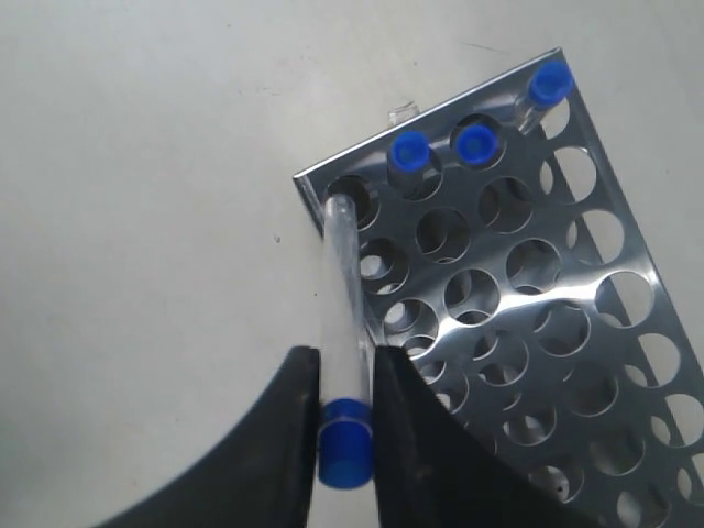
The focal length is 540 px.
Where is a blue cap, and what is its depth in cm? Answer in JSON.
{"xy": [553, 81], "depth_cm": 16.7}
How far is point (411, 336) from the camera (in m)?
0.206
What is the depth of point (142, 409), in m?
0.280
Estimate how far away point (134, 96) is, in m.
0.275
